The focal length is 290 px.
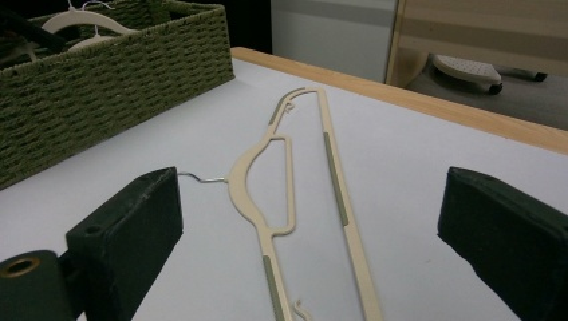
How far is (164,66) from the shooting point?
426mm

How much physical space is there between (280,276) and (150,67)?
34.4cm

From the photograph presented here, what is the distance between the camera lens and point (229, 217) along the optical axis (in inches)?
11.25

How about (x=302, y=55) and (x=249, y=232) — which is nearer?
(x=249, y=232)

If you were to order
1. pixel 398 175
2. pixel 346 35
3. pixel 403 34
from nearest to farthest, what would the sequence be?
1. pixel 398 175
2. pixel 403 34
3. pixel 346 35

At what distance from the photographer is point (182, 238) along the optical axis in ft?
0.885

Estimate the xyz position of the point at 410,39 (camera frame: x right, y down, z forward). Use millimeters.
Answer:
(593, -565, 1351)

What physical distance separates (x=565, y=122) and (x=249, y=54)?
5.166ft

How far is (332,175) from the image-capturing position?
1.039 ft

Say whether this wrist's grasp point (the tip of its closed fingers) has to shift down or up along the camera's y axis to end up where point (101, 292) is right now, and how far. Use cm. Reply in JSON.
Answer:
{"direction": "down", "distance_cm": 2.2}

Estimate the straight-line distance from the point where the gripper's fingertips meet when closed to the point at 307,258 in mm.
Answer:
155

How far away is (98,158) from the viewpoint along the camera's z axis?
1.226ft

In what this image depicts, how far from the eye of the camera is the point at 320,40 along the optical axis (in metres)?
1.579

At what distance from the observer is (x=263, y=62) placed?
620 mm

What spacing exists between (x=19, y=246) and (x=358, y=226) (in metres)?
0.321

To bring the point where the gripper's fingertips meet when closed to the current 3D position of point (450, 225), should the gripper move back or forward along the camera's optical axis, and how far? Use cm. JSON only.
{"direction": "back", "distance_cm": 2.5}

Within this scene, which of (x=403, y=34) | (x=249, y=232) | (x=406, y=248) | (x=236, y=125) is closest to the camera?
(x=406, y=248)

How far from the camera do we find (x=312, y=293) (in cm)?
22.3

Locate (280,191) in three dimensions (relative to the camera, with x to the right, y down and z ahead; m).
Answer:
(-0.003, 0.034, 0.308)

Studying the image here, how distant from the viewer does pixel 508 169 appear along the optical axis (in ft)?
1.022

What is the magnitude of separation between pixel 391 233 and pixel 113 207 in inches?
9.51

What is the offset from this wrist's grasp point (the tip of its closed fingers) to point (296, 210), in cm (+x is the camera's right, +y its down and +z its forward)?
(0.4, 4.3, 17.5)

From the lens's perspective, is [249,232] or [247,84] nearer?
[249,232]

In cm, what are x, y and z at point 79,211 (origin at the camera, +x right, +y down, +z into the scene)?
(-21.4, 5.5, 30.4)

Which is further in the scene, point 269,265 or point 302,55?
point 302,55

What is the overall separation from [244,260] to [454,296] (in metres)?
0.165

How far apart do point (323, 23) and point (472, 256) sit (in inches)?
63.94
